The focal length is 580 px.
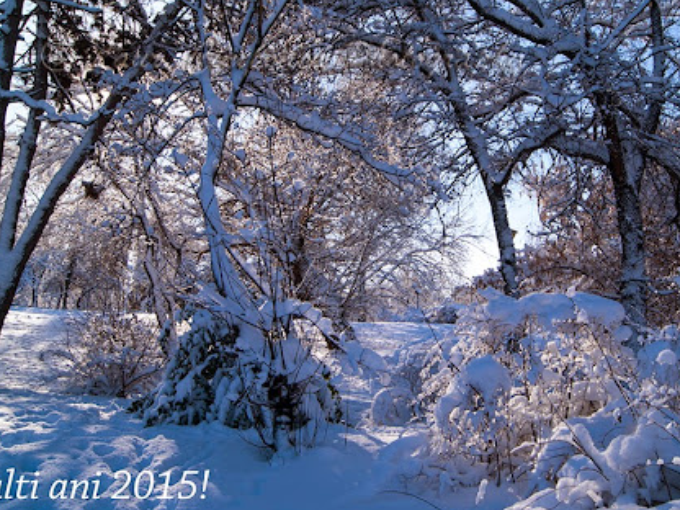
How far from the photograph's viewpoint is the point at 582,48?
15.9ft

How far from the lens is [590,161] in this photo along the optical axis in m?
7.27

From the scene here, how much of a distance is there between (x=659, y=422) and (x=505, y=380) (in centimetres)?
83

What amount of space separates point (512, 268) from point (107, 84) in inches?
218

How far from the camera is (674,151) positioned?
19.3 ft

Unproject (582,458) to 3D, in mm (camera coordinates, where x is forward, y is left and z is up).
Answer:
(2091, -881, -734)

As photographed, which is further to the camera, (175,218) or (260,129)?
(175,218)

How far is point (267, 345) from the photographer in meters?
3.94

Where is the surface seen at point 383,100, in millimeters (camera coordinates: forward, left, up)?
(7399, -571, 2027)

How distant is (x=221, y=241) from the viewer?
169 inches

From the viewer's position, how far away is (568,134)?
6584 millimetres

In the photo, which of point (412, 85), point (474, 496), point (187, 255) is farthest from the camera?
point (187, 255)

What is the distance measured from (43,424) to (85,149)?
352 cm

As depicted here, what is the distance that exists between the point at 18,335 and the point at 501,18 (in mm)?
14035

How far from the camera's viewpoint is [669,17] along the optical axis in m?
7.30

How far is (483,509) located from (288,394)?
1572 millimetres

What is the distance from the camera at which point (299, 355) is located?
12.8ft

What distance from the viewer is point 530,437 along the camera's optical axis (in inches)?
111

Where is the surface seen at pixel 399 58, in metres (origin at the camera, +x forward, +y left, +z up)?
(8.41, -0.90, 2.95)

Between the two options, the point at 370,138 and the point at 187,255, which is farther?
the point at 187,255

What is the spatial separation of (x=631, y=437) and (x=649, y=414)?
0.13 metres

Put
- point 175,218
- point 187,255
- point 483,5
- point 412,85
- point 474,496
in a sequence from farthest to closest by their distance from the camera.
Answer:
point 175,218
point 187,255
point 412,85
point 483,5
point 474,496

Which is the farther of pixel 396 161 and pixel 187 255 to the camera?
pixel 187 255
